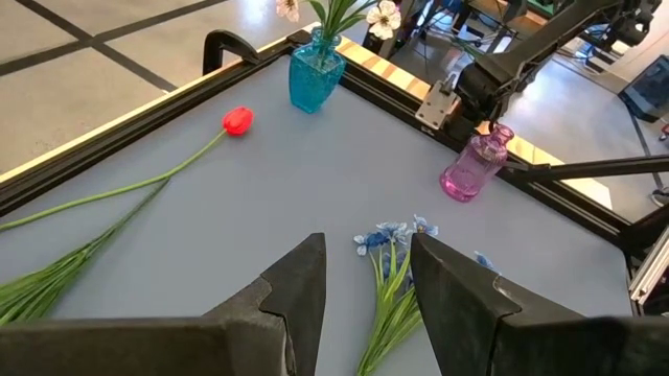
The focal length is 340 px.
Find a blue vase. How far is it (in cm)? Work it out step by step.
Location: (317, 62)
Edge pixels: (292, 57), (337, 82)
Apparent span = √((337 − 292)² + (82 − 57)²) = 51 px
Physical span ≈ 8.0 cm
Depth = focal length × physical span ÷ apparent span = 340 × 8.0 ÷ 51 = 53.3 cm
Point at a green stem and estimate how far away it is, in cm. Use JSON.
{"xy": [31, 218], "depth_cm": 33.0}
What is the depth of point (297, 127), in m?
0.54
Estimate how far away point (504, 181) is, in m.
0.63
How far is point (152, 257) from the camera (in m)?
0.34
